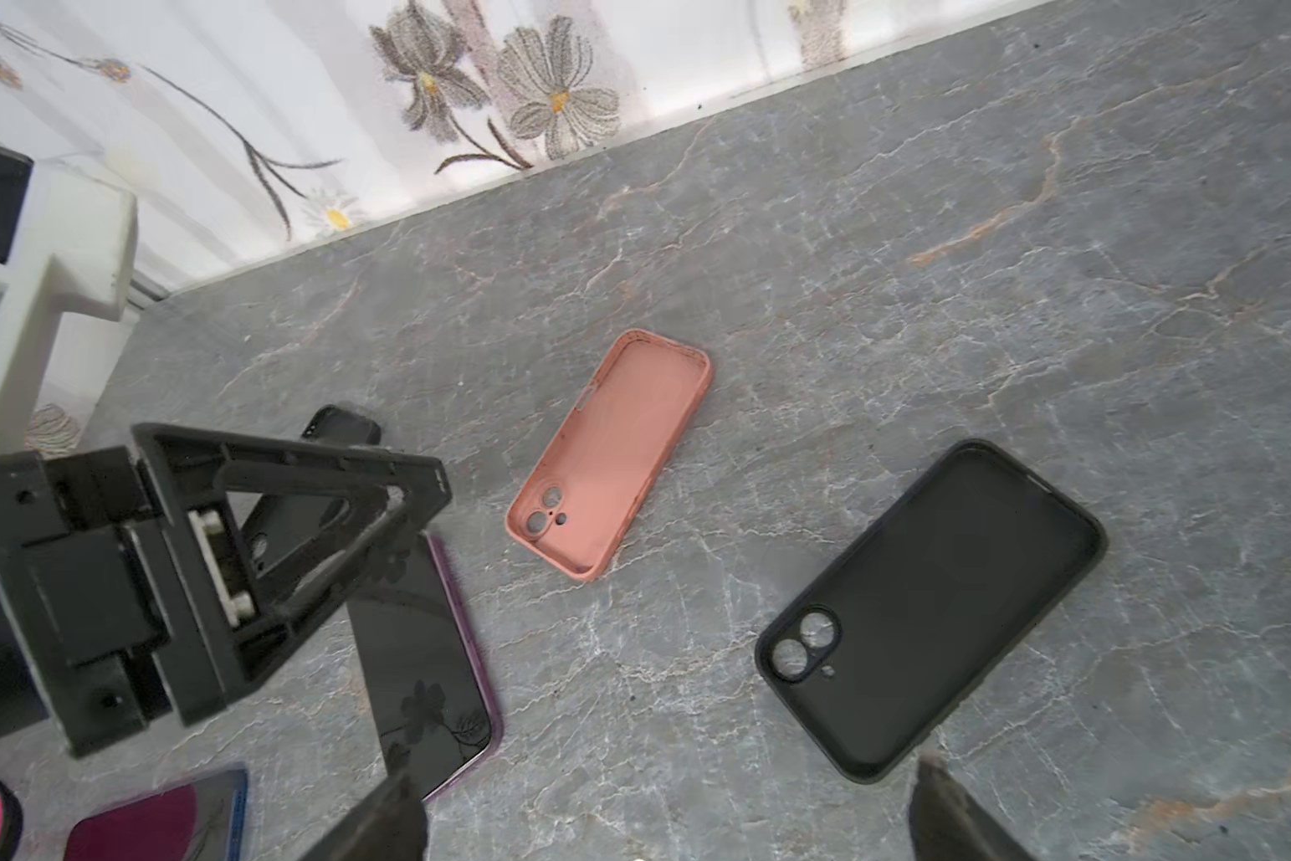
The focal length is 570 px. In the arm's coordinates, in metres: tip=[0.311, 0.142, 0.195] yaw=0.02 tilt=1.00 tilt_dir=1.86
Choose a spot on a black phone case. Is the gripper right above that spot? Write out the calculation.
Black phone case: pixel (931, 609)
Spot straight below the gripper: (820, 796)
Offset right in the image ≈ 0.058 m
Offset up in the image ≈ 0.070 m
Image right, in the arm's axes = (cos(yaw), sin(yaw)) = (cos(0.02), sin(0.02)) = (1.000, 0.020)
Image up, in the arm's axes = (-sin(yaw), cos(yaw)) = (-0.020, 1.000)
Move = offset right × image right + offset up × image up = 0.058 × (1.000, 0.020) + 0.070 × (-0.020, 1.000) = (0.057, 0.071) m
Goal = tip + move = (0.311, 0.142) + (0.057, 0.071) = (0.368, 0.213) m
Distance to move = √(0.057² + 0.071²) = 0.091 m
Lined up (within 0.02 m)? 0.091 ≥ 0.02, so no
